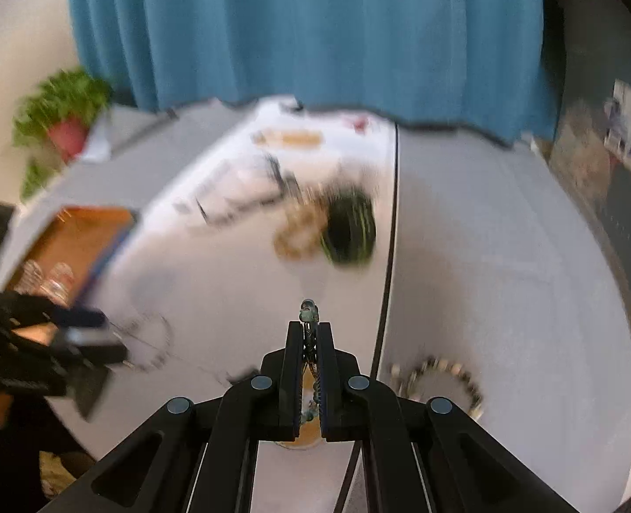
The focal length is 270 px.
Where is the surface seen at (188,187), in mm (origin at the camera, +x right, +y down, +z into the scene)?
(-179, -98, 343)

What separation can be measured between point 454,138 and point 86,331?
629 mm

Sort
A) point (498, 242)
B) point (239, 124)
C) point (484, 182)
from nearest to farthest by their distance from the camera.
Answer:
point (498, 242), point (484, 182), point (239, 124)

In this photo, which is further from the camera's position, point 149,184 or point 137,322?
point 149,184

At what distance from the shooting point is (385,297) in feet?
0.705

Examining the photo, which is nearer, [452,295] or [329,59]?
[452,295]

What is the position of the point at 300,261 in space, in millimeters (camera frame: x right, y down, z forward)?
(-13, 4, 244)

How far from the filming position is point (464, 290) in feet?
0.703

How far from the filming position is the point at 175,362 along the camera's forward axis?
6.98 inches

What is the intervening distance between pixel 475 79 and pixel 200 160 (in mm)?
516

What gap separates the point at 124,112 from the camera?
0.479 m

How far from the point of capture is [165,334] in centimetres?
19.3

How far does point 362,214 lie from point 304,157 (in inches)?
8.76

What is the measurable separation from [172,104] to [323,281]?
0.689 meters

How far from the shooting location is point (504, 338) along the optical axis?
0.585 feet

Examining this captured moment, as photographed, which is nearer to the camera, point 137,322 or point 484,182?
point 137,322

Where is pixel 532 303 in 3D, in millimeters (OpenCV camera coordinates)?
(212, 45, 197)

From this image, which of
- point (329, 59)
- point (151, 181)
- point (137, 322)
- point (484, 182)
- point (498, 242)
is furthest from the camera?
point (329, 59)

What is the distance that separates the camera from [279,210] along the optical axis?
0.295 metres

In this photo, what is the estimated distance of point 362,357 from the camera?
0.181 meters

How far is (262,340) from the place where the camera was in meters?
0.193

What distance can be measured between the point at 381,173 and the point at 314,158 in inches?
3.96

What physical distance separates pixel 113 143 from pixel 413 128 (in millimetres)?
689
